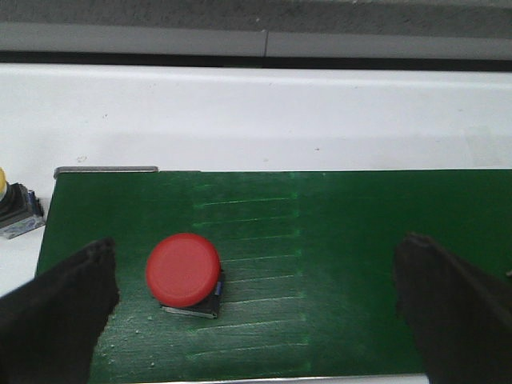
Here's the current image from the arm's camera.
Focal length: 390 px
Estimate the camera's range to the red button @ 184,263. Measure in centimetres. approximately 22.7 cm
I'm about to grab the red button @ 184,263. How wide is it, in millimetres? approximately 43 mm
